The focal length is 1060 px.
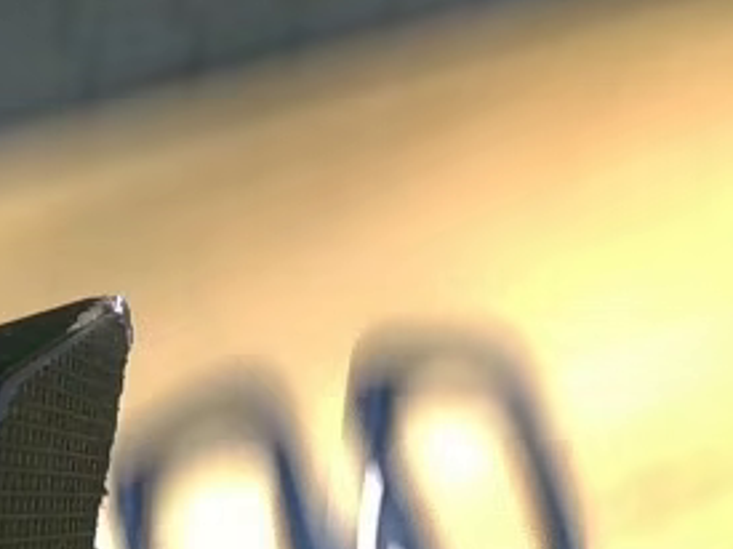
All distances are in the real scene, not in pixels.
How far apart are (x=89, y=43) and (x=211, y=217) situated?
4.5 cm

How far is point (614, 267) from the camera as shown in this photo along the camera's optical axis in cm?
22.4

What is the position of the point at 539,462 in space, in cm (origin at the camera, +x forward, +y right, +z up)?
(20.3, 3.3, -3.6)

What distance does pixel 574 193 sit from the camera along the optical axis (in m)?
0.23

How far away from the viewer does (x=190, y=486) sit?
199 millimetres

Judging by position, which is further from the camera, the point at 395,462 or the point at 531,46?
the point at 531,46

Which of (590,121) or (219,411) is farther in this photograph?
(590,121)

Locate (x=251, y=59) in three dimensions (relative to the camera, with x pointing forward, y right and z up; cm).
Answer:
(24.1, -2.6, 5.0)

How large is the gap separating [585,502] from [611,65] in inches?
4.21

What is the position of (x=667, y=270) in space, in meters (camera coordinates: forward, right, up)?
(0.224, 0.065, 0.001)

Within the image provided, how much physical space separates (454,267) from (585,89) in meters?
0.06

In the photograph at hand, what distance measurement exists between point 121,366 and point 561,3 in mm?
184

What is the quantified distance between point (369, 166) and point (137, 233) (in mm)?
52

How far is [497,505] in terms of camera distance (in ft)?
0.65

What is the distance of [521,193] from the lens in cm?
23.1

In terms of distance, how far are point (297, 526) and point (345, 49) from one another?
11.2 cm

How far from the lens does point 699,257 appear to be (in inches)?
8.91

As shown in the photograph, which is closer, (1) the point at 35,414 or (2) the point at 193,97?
(1) the point at 35,414

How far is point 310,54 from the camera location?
9.67 inches

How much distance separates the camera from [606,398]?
210 millimetres

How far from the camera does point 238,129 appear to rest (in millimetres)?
236

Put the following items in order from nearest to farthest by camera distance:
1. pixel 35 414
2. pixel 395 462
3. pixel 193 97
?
pixel 35 414 → pixel 395 462 → pixel 193 97

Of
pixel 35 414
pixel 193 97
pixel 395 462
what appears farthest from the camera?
pixel 193 97
